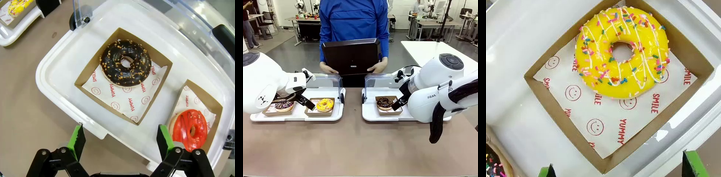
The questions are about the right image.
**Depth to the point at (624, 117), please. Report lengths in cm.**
23.9

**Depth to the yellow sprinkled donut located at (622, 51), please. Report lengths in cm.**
24.9

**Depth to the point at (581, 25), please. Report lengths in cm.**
23.8

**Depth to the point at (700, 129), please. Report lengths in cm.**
20.3

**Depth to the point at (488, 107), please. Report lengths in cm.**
27.3

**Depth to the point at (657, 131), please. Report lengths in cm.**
21.5

